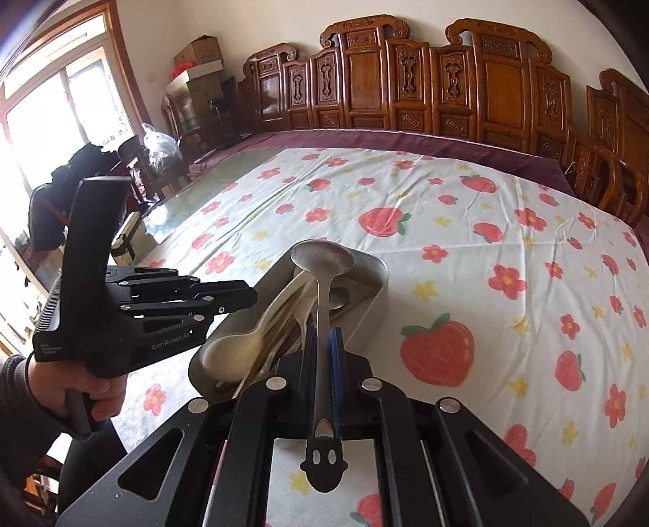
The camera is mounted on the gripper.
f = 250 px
| the point at column 276, row 188 distance from viewpoint (millimetres) | 544 |
| the point at column 158, row 338 distance from viewpoint (millimetres) | 113 |
| the point at column 415, row 223 distance from viewpoint (millimetres) | 363 |
| the point at column 200, row 303 distance from viewpoint (millimetres) | 158 |
| the point at column 298, row 137 distance from viewpoint (millimetres) | 1228 |
| the point at column 232, row 161 distance from viewpoint (millimetres) | 811 |
